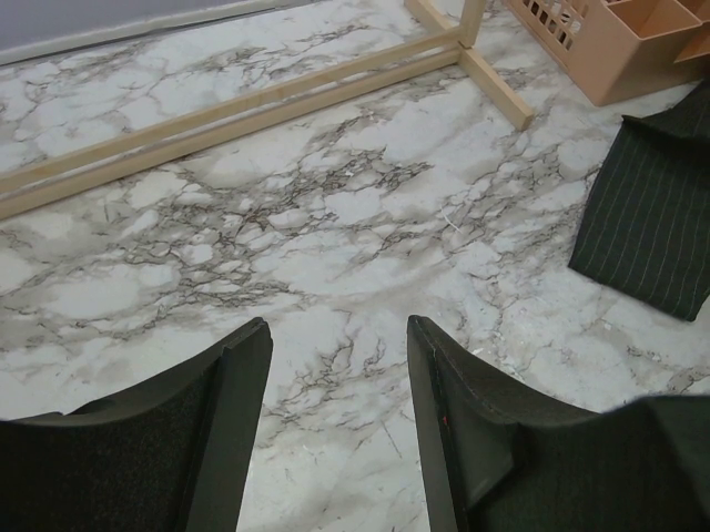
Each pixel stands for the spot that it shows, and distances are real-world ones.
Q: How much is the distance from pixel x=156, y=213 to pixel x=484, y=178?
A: 341 mm.
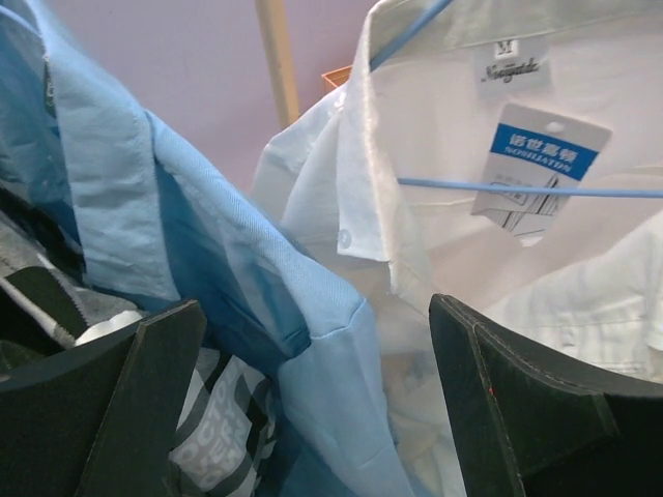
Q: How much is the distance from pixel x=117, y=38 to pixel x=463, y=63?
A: 445 mm.
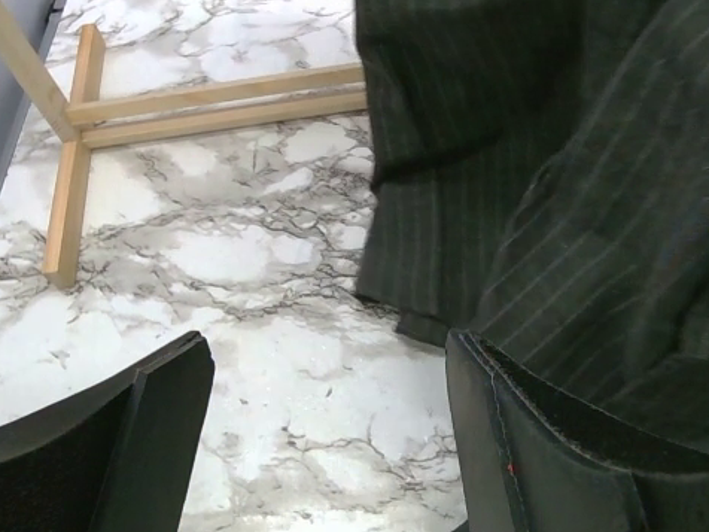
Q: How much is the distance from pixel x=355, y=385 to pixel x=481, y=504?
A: 268 mm.
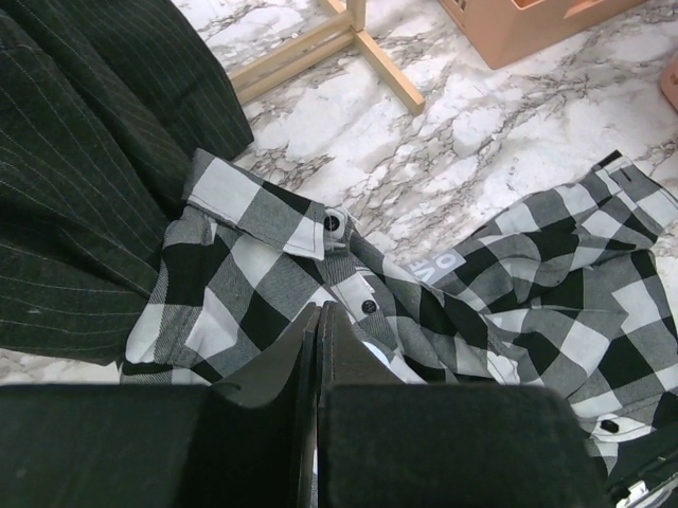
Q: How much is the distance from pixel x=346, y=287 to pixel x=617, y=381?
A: 259 mm.
